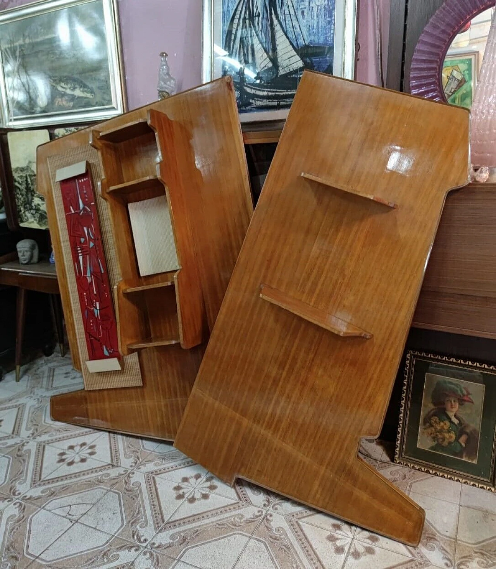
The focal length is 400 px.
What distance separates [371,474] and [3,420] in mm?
1746

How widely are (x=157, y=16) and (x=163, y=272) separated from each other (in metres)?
1.21

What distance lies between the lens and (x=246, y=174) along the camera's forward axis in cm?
146

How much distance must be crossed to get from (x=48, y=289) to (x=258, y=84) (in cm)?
143

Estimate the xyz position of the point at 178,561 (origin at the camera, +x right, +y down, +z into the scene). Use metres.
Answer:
(-0.21, 0.82, 1.19)

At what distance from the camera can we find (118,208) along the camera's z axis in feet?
5.20

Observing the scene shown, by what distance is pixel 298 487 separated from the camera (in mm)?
1359

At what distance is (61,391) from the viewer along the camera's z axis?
2.24 m

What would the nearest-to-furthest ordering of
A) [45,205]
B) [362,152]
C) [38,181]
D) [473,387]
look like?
[362,152], [473,387], [38,181], [45,205]

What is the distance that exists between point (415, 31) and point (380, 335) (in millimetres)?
1086

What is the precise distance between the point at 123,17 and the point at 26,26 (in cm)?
65

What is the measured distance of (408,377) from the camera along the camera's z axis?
1.59m

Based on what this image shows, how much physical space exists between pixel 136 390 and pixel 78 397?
0.33m

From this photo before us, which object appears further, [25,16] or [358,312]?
[25,16]

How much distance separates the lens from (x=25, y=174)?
2320 millimetres

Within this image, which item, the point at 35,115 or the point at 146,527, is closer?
the point at 146,527

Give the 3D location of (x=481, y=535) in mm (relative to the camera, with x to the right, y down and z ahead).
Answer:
(729, 782, 1257)

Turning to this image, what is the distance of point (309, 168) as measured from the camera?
4.23 ft

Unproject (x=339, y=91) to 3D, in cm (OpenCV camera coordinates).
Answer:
(28, -59, 123)

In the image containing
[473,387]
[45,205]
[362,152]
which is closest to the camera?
[362,152]

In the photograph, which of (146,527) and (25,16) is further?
(25,16)

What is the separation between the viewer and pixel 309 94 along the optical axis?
1.28 m

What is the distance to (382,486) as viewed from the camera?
4.07ft
